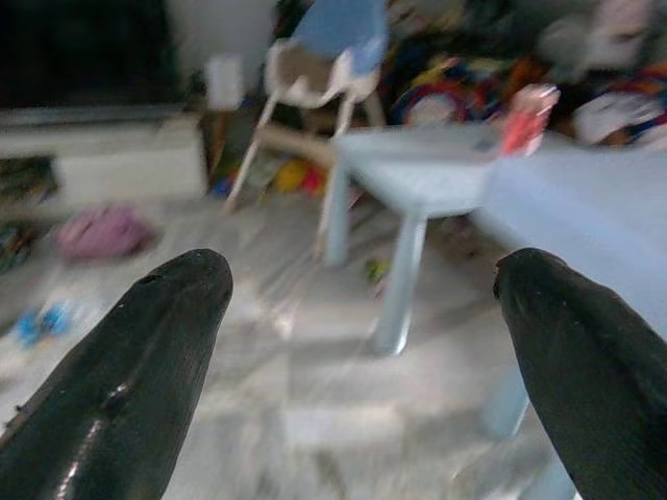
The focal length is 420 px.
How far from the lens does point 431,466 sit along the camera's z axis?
0.876 meters

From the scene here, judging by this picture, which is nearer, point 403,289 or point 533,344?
point 533,344

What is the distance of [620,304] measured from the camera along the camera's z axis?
0.069m

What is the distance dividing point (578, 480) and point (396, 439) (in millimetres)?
936

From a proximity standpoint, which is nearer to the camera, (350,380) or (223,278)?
(223,278)

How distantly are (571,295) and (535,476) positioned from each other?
99.0cm

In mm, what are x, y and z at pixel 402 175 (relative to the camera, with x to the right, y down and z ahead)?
(166, -171, 1018)

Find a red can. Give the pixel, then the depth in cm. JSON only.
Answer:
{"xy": [527, 117], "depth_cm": 108.1}

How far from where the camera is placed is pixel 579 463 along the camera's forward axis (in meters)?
0.073

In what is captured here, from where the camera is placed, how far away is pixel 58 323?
114.5cm

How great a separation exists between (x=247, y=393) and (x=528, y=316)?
3.301ft

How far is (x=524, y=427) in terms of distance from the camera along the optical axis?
95.1 centimetres

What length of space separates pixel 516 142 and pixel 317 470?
93.0 cm

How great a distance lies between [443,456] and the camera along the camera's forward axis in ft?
2.934

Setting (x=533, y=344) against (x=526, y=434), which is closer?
(x=533, y=344)

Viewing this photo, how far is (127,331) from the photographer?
6.4 cm

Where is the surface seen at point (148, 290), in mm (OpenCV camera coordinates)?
(-32, 8, 74)

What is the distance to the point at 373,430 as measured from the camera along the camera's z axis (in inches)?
36.97
